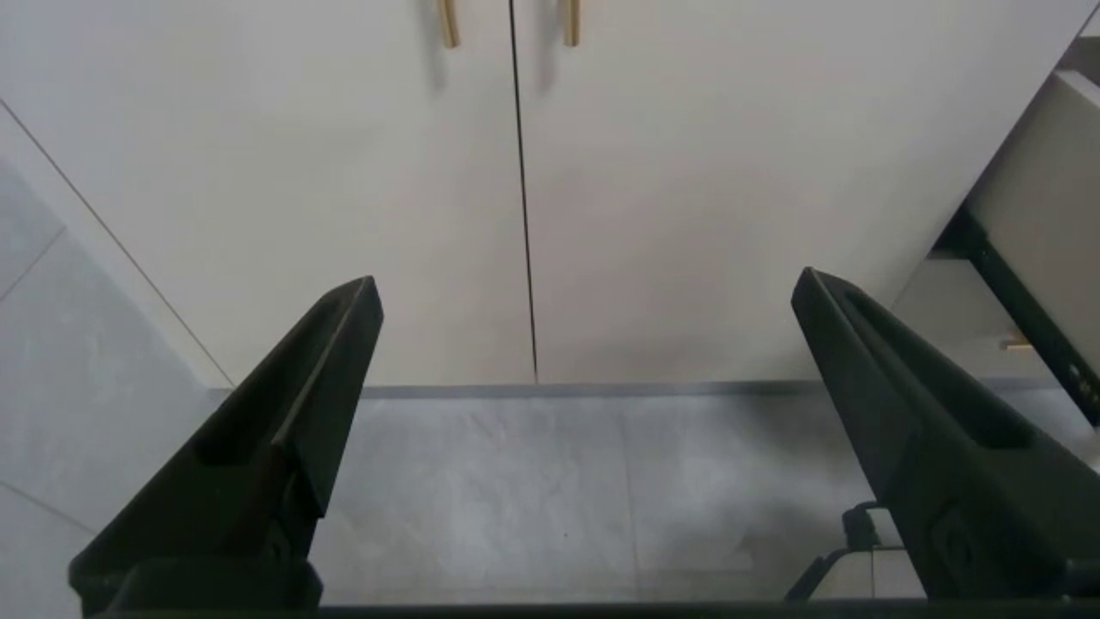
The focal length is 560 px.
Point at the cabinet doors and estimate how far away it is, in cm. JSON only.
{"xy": [516, 207], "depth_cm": 48.6}
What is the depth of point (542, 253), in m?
0.527
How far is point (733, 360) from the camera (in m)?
0.663
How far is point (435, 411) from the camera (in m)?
0.795
